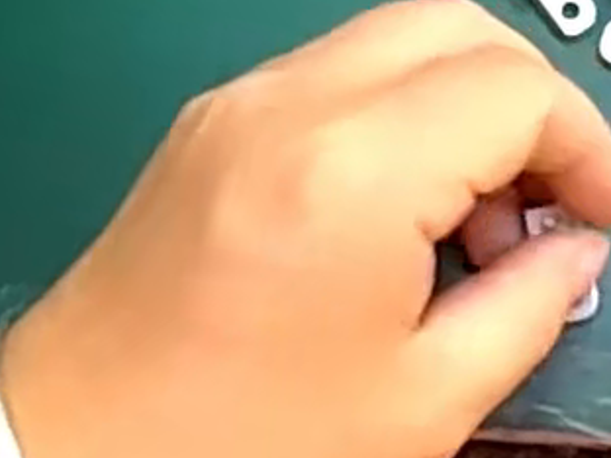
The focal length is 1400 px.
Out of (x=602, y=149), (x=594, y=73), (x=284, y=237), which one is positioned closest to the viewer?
(x=284, y=237)

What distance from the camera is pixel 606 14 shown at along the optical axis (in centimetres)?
28.7

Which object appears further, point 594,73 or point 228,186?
point 594,73

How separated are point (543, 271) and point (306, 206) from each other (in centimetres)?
6.0

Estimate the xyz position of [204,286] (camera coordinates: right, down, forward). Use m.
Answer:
(-0.015, 0.009, 0.220)

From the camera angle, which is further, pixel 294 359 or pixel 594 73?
pixel 594 73

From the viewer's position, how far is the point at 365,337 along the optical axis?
0.221m

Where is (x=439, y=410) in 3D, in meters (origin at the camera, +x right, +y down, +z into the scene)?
(0.023, 0.030, 0.235)

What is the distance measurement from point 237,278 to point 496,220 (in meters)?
0.072

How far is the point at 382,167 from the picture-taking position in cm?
21.4

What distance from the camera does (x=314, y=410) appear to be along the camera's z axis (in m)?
0.222

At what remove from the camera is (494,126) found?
22.4 cm

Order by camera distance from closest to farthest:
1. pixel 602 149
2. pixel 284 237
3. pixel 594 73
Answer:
pixel 284 237
pixel 602 149
pixel 594 73

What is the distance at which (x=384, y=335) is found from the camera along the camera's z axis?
223 mm

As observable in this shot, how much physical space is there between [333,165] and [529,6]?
96mm

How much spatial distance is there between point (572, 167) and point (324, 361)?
0.060 meters

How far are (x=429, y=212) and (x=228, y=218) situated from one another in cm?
3.2

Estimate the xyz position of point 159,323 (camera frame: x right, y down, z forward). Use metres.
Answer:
(-0.023, 0.015, 0.224)

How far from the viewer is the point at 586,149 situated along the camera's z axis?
0.800 ft

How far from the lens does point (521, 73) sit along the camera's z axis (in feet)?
0.750

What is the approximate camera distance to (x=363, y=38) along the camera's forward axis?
236mm
